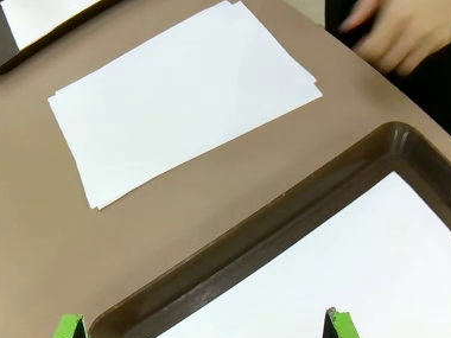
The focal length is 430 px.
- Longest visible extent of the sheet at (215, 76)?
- Approximately 296 mm
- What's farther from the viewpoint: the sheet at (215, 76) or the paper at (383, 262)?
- The sheet
